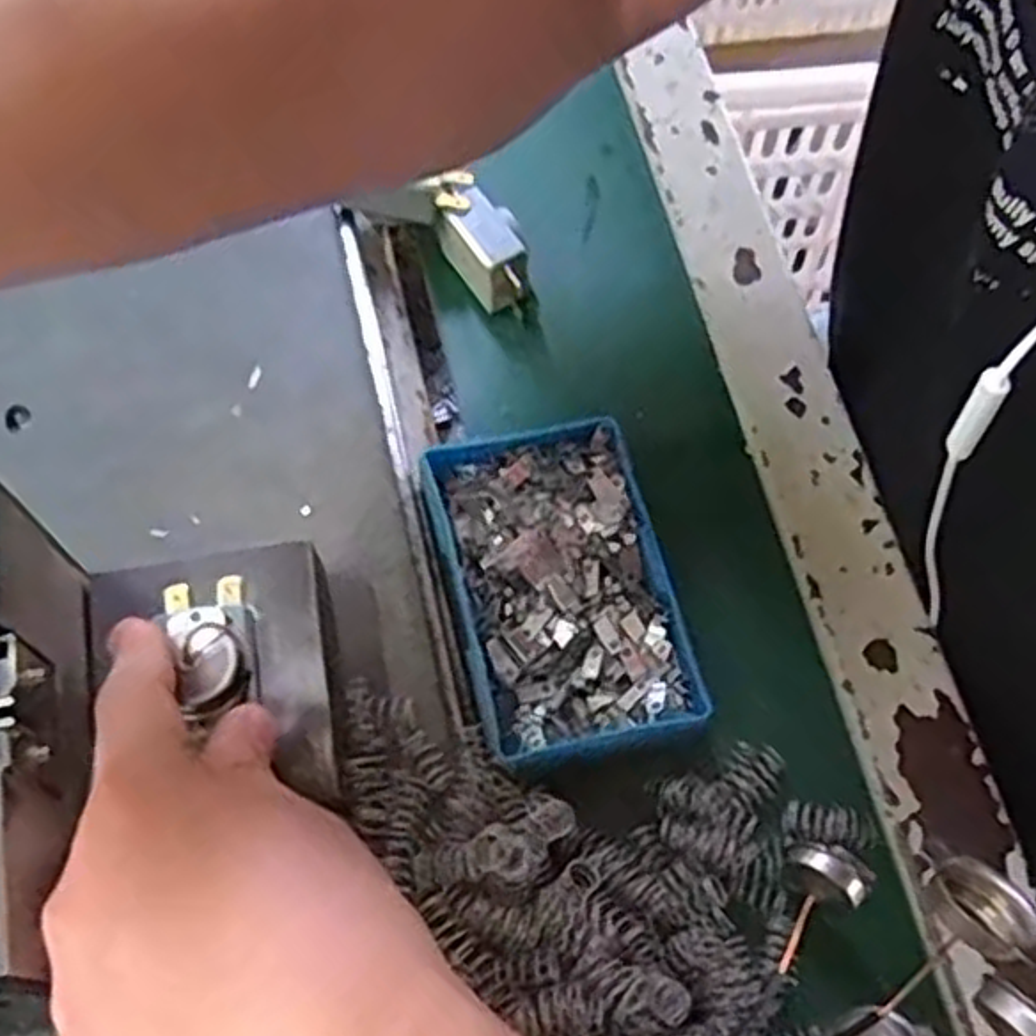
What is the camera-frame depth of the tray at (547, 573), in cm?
37.4
